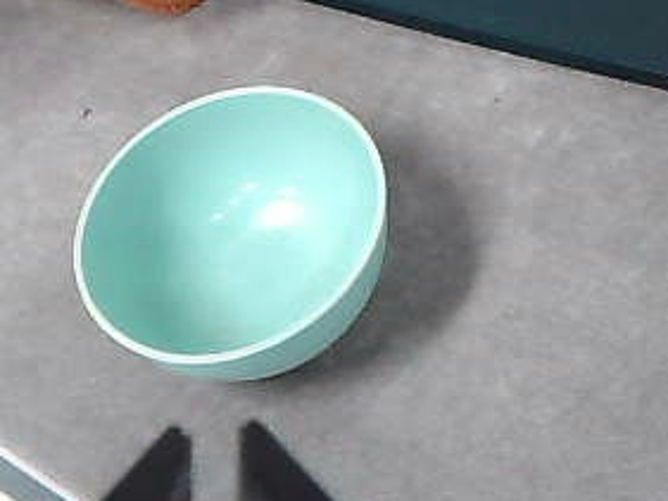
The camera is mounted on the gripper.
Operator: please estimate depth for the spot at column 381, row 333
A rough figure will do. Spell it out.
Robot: sixteen inches
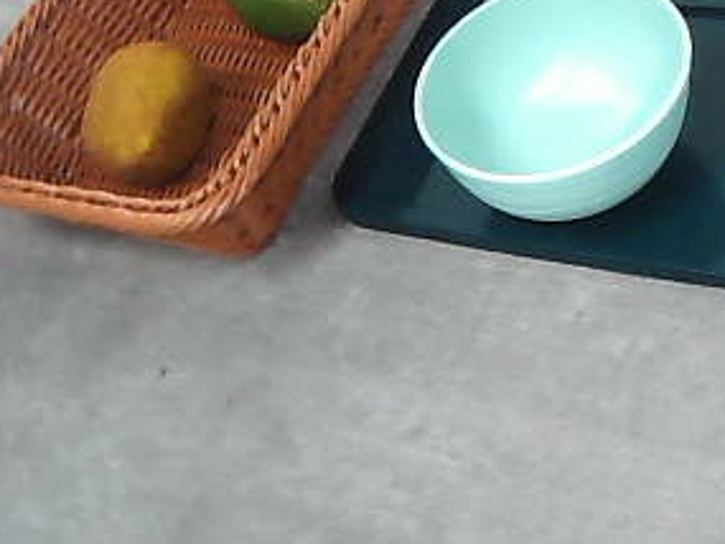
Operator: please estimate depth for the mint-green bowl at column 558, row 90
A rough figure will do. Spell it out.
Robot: twenty-one inches
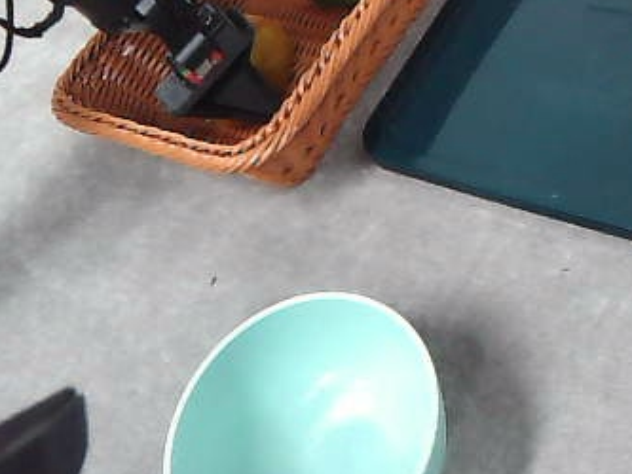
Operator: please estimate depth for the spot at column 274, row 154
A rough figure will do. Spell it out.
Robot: seventeen inches
